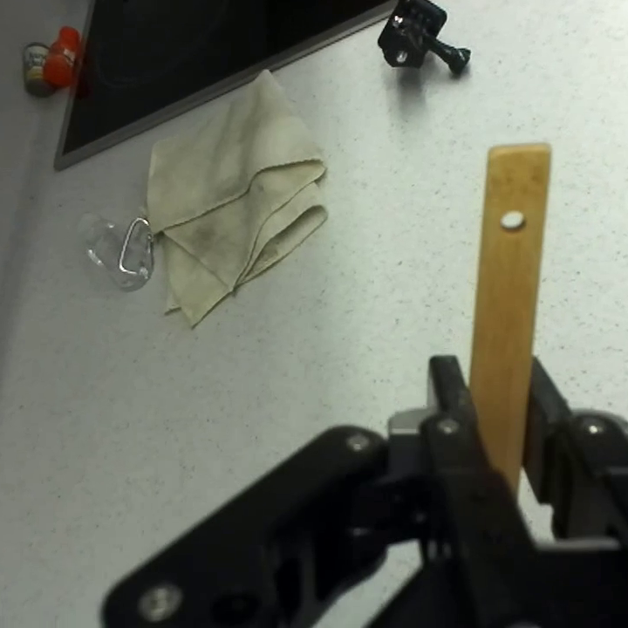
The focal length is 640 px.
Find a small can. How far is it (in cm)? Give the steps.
Location: (36, 51)
Edges: (32, 42), (41, 97)
Apparent span = √((41 − 32)² + (97 − 42)²) = 56 px
Physical span ≈ 6.4 cm
Depth = focal length × physical span ÷ apparent span = 640 × 6.4 ÷ 56 = 73.1 cm
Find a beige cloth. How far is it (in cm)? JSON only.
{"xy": [234, 197], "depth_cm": 48.0}
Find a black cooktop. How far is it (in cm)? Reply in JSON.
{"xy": [175, 51], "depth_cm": 63.0}
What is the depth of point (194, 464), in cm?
40.2
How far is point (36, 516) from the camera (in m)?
0.445
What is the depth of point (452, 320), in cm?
36.6
